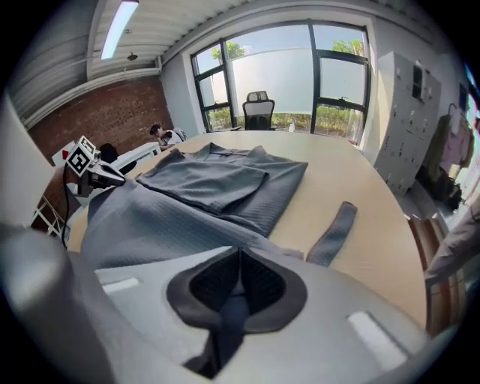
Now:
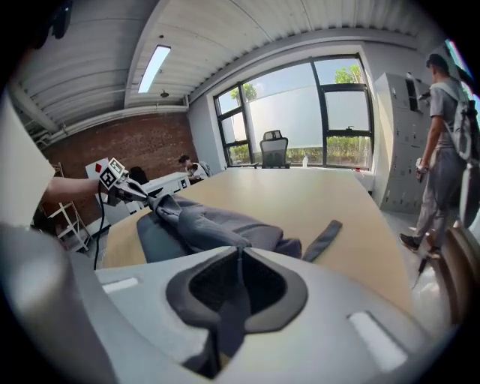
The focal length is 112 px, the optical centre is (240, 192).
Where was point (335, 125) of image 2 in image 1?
[327, 93]
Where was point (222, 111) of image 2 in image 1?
[200, 70]
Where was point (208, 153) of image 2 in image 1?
[184, 118]
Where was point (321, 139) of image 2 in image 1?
[311, 106]
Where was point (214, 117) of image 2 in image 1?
[191, 78]
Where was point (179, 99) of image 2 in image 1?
[150, 61]
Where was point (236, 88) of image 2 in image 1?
[218, 46]
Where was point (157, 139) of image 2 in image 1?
[126, 109]
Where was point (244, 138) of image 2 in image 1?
[225, 100]
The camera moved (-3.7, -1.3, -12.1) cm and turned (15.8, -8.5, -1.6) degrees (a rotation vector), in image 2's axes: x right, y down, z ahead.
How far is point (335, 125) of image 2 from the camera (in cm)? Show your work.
In image 1: (327, 93)
Lens distortion: too large to triangulate
Depth by eye ≈ 150.9 cm
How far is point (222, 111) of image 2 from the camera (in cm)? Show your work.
In image 1: (200, 70)
Lens distortion: too large to triangulate
Depth by eye ≈ 279.6 cm
